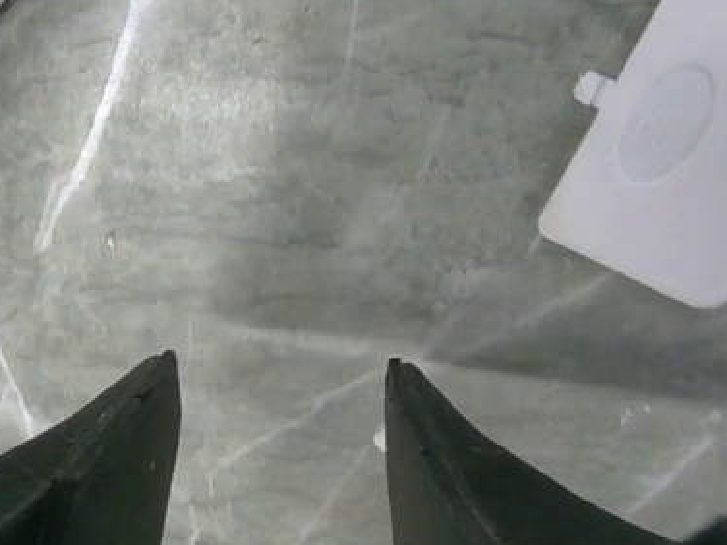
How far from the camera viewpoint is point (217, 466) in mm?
185

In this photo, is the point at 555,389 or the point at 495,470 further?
the point at 555,389

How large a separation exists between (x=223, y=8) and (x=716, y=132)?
0.077 meters

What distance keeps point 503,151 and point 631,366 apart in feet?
0.155

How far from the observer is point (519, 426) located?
16.5 cm

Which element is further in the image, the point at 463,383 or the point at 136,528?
the point at 463,383

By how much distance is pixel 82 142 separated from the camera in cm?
14.9

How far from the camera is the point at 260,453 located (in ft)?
0.591

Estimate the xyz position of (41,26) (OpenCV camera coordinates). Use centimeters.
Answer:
(-5.5, -4.2, 13.9)

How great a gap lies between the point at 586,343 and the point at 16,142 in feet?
0.363

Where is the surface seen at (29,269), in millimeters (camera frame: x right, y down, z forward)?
(-68, -1, 166)

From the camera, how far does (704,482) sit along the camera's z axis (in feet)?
0.540

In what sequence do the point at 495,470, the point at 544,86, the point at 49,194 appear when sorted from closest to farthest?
the point at 495,470, the point at 544,86, the point at 49,194

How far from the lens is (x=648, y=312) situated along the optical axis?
5.83 inches

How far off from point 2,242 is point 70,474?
90mm

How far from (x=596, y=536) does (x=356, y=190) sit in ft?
0.272

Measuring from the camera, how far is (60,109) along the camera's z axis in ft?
0.481

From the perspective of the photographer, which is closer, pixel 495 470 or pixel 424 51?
pixel 495 470

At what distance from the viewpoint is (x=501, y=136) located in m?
0.137

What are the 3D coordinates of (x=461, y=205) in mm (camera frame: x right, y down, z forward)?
(16, -11, 144)

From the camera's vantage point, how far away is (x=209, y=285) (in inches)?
6.31

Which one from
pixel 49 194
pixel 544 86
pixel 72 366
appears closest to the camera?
pixel 544 86
